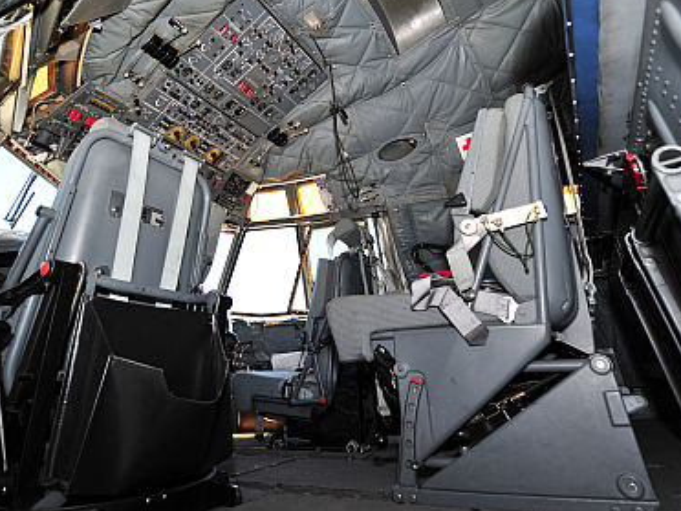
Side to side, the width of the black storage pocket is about 0.41 metres.
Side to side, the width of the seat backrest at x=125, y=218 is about 0.48 metres.
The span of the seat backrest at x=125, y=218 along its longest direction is 0.72 metres.
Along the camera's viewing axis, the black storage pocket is 1.16 metres out.
